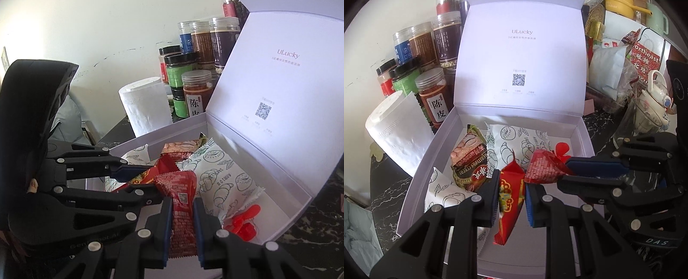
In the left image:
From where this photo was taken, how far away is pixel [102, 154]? 15.7 cm
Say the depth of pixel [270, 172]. 17.0 cm
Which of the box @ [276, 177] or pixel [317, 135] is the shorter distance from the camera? pixel [317, 135]
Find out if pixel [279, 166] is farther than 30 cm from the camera no
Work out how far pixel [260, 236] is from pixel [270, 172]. 7.8 cm
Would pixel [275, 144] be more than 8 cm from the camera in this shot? yes
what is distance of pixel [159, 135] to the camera 27.2 cm
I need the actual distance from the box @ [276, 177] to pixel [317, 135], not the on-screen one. 7.2 cm
